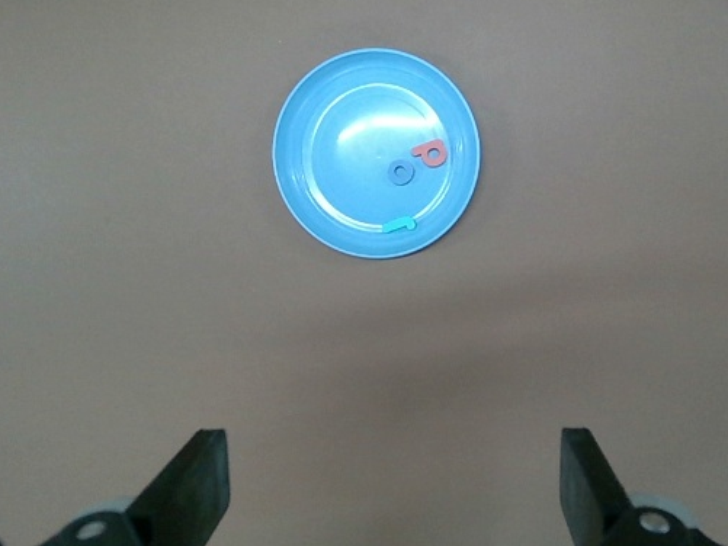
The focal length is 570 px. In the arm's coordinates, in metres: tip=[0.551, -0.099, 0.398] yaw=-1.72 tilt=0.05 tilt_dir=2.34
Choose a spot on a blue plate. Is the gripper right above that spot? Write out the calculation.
Blue plate: pixel (345, 144)
Going straight down, the gripper lands at: (432, 244)
Gap right in the image ≈ -0.082 m
Gap up in the image ≈ 0.098 m
Image right, in the arm's axes = (cos(yaw), sin(yaw)) = (cos(-1.72), sin(-1.72)) = (-0.149, -0.989)
Image up, in the arm's axes = (-sin(yaw), cos(yaw)) = (0.989, -0.149)
Move = gap right · image right + gap up · image up = -0.082 · (-0.149, -0.989) + 0.098 · (0.989, -0.149) = (0.109, 0.066) m
Goal = tip + move = (0.551, -0.099) + (0.109, 0.066) = (0.660, -0.033) m
Distance to move = √(0.109² + 0.066²) = 0.127 m
Lined up (within 0.02 m)? 0.127 ≥ 0.02, so no
